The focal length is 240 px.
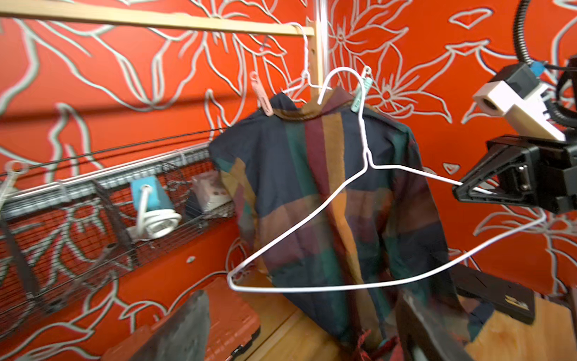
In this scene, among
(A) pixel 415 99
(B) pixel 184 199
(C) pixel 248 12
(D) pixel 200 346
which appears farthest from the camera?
(A) pixel 415 99

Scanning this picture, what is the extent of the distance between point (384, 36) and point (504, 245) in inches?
26.27

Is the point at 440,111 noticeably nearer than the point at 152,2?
No

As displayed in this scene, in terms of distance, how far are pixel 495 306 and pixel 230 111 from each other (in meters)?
0.771

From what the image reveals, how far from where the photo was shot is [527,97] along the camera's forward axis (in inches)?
8.96

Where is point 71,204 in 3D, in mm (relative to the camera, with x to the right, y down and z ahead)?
(-378, 38, 444)

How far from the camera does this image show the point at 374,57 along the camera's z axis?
0.728 meters

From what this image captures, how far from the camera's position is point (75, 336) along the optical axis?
496 millimetres

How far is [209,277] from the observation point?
68.6cm

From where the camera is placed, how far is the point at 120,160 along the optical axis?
48.0 centimetres

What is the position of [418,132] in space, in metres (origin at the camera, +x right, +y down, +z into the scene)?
(0.406, -0.141, 0.705)

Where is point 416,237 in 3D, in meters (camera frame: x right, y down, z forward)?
(0.234, 0.095, 0.422)

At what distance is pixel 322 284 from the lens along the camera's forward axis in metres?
0.467

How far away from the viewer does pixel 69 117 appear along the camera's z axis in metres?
0.416

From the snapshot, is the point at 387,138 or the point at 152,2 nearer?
the point at 387,138

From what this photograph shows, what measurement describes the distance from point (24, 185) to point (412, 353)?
1.828ft

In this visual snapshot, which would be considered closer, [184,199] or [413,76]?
[184,199]

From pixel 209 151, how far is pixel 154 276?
343mm

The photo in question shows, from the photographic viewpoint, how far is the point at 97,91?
0.432 metres

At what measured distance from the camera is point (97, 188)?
420 mm

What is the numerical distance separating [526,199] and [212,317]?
0.601 meters

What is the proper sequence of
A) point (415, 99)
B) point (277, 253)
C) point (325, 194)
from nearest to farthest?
1. point (325, 194)
2. point (277, 253)
3. point (415, 99)

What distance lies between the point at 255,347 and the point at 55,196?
1.512ft
